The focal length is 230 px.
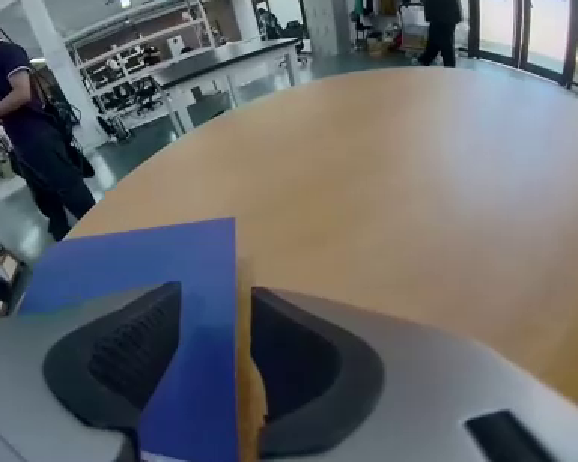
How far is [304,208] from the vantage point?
0.214m

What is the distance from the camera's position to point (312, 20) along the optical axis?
3.548m

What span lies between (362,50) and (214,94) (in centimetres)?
287.2

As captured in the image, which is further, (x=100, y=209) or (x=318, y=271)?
(x=100, y=209)

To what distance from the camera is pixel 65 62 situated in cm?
131.5

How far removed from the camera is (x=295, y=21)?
12.232 feet

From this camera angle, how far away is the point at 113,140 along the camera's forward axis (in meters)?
2.194

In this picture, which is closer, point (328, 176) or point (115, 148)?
point (328, 176)

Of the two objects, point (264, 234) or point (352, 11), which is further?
point (352, 11)

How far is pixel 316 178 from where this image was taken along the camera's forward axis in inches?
9.35

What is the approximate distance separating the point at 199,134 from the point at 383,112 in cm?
29.6

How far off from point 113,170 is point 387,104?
2418mm

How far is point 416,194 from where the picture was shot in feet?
0.673

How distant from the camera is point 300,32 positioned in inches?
152.18

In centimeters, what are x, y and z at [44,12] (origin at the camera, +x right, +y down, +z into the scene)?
(-266.2, -242.3, 78.6)

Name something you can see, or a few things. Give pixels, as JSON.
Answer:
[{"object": "blue cover", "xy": [134, 264]}, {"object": "person", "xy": [24, 133]}]

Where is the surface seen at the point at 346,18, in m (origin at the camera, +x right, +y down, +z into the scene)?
(1.418, -3.877, 3.286)

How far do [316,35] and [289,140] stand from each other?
5.241 m
